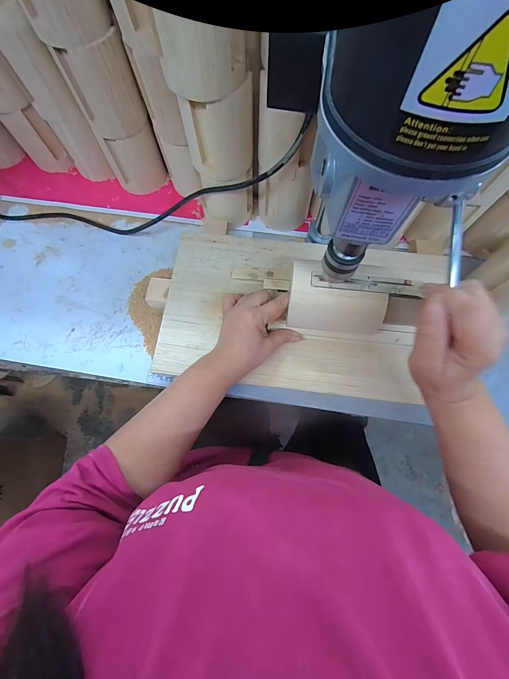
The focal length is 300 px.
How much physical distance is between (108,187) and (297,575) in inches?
22.69

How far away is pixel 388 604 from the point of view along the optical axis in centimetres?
14.9

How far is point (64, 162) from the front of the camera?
0.498 meters

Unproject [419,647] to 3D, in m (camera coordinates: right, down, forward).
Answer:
(0.074, 0.138, 0.133)

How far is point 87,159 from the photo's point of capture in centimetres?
47.4

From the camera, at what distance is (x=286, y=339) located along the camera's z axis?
14.31 inches

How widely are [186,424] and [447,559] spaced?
0.226 meters

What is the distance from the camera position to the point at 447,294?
0.202 m

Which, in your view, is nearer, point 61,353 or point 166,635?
point 166,635

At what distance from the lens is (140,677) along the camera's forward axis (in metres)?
0.118

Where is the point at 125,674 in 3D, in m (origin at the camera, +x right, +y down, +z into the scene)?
(-0.052, 0.136, 0.121)

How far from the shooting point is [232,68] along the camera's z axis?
269 millimetres

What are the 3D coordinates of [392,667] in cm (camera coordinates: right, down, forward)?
(5.8, 13.8, 12.5)

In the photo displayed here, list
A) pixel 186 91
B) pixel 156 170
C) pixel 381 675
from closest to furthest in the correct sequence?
pixel 381 675 < pixel 186 91 < pixel 156 170

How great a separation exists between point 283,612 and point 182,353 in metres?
0.284

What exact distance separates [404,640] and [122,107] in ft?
1.762

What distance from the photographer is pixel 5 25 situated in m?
0.314

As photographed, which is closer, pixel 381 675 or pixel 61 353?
pixel 381 675

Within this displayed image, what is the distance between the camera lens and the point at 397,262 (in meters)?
0.416

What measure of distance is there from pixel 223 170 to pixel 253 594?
0.404 metres

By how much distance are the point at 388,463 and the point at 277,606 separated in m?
0.969

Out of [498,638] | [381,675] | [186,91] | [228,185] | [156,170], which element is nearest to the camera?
[381,675]

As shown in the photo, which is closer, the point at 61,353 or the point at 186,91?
the point at 186,91
